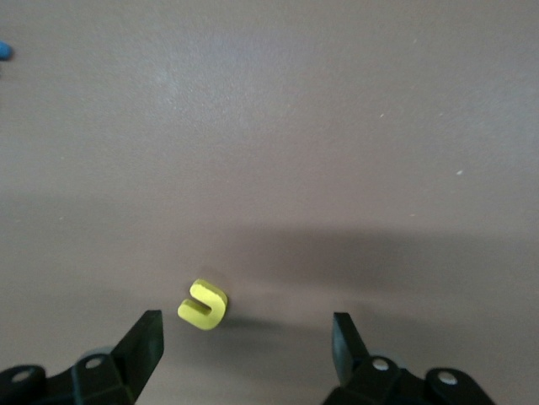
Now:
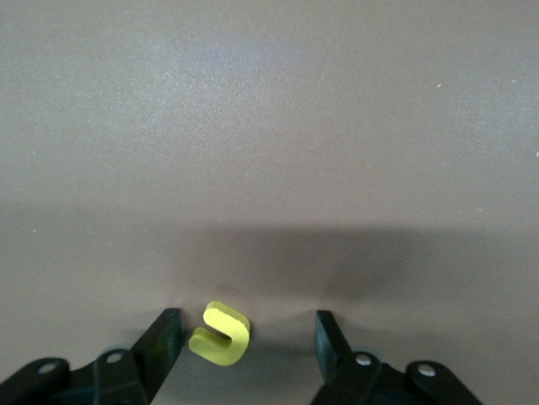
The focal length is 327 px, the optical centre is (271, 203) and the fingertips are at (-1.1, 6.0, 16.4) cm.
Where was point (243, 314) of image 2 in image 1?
[222, 290]
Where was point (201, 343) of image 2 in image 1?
[188, 311]
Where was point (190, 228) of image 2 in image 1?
[182, 220]
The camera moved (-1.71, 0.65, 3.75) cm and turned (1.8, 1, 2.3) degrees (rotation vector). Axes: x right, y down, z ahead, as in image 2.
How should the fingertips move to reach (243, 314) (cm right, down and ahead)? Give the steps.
Same point in image 1: (222, 290)
Lens distortion: small
Corrected for the turn = (222, 290) rotated by (-1.8, -1, -2.3) degrees = (219, 303)
Disparity in x = 219 - 243 = -24 px
Pixels from centre = 219 - 271 = -52 px
Depth = (focal length · move right - pixels from centre · move ahead) / disparity = (327 · (-1.71) - (-52) · 3.75) / (-24) = (-559.17 - (-195)) / (-24) = -364.17 / (-24) = 15.2 cm
Right of the camera = (x - centre x) · depth / focal length = (243 - 271) · 15.2 / 327 = -1.3 cm
Down from the camera = (y - centre y) · depth / focal length = (314 - 203) · 15.2 / 327 = 5.2 cm
Offset = (right, down, depth) - fingertips = (-1.3, 5.2, 15.2) - (-1.1, 6.0, 16.4) = (-0.2, -0.8, -1.2) cm
Between the fingers? yes
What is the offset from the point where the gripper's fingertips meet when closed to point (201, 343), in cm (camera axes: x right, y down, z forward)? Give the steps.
Same point in image 1: (188, 311)
Lens distortion: small
Corrected for the turn = (188, 311) rotated by (-1.8, -1, -2.3) degrees = (186, 326)
Disparity in y = 326 - 343 = -17 px
Pixels from centre = 326 - 203 = 123 px
Depth = (focal length · move down - pixels from centre · move ahead) / disparity = (327 · 0.65 - 123 · 3.75) / (-17) = (212.55 - 461.25) / (-17) = -248.7 / (-17) = 14.6 cm
Right of the camera = (x - centre x) · depth / focal length = (201 - 271) · 14.6 / 327 = -3.1 cm
Down from the camera = (y - centre y) · depth / focal length = (343 - 203) · 14.6 / 327 = 6.3 cm
Offset = (right, down, depth) - fingertips = (-3.1, 6.3, 14.6) - (-1.1, 6.0, 16.4) = (-2.0, 0.3, -1.8) cm
Between the fingers? maybe
